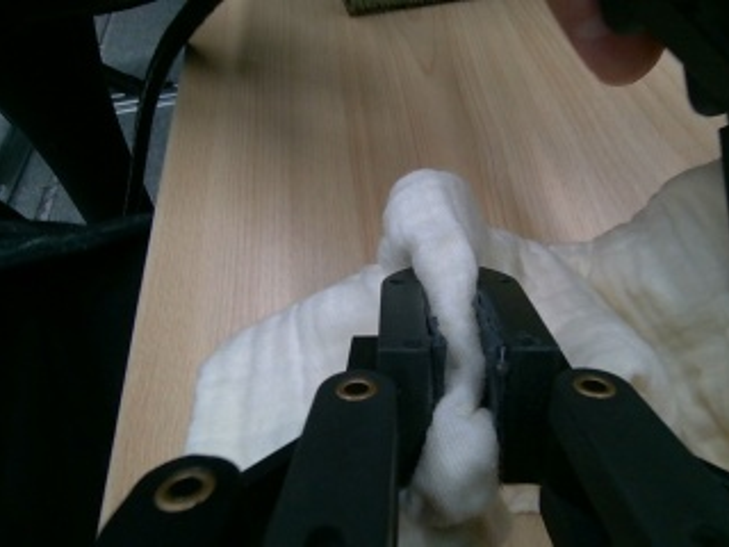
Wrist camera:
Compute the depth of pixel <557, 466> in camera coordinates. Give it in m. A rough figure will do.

0.07 meters

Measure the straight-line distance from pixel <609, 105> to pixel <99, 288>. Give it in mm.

253 millimeters

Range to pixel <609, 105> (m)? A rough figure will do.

0.20 meters

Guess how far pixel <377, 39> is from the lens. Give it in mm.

251 millimeters

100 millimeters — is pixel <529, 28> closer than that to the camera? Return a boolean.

False

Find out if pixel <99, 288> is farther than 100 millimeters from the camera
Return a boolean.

True

